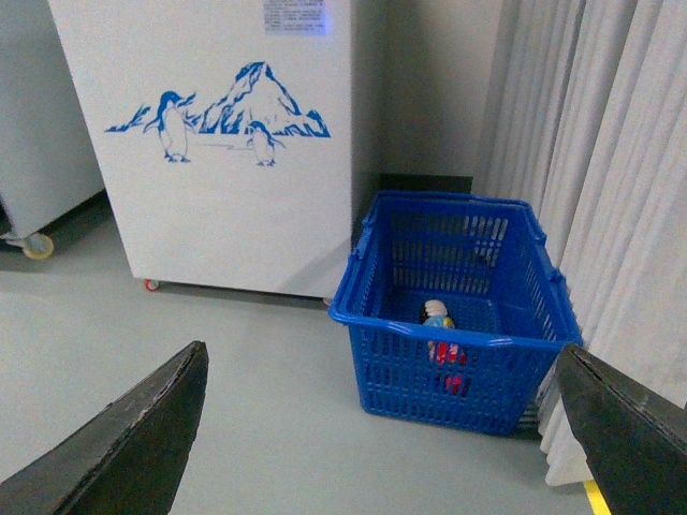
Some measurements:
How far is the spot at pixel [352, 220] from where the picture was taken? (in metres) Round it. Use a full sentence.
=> The camera sees the spot at pixel [352, 220] at a depth of 0.82 metres.
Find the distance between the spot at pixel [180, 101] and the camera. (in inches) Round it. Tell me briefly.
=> The depth of the spot at pixel [180, 101] is 29 inches.
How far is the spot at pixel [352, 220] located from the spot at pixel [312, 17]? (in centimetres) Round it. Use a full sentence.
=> The direct distance between the spot at pixel [352, 220] and the spot at pixel [312, 17] works out to 35 centimetres.
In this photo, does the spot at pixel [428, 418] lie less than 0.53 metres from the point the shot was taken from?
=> No
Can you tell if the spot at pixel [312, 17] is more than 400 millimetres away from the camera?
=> Yes
